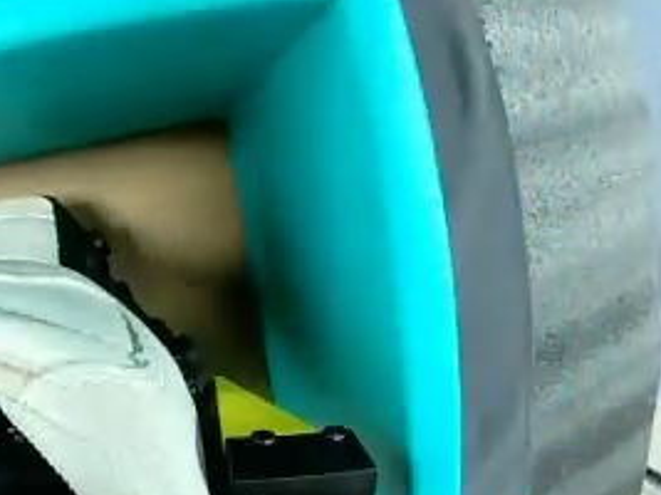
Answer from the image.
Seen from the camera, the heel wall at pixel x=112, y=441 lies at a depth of 3 in.
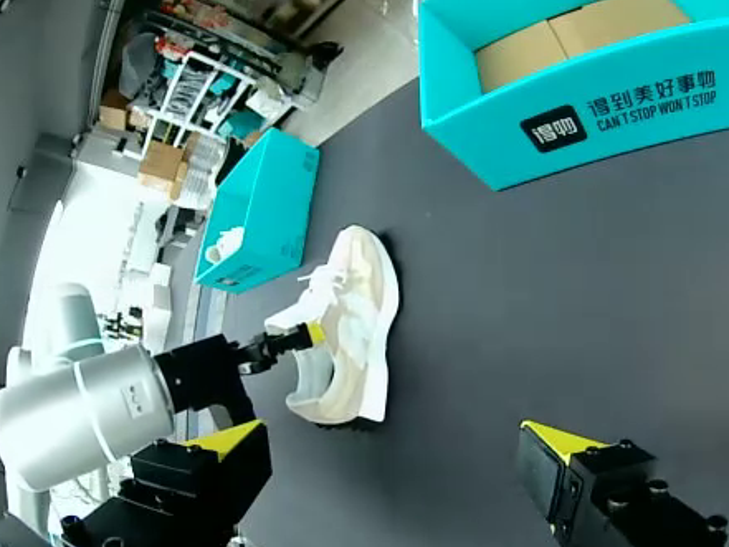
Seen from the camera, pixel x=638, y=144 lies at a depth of 10 in.
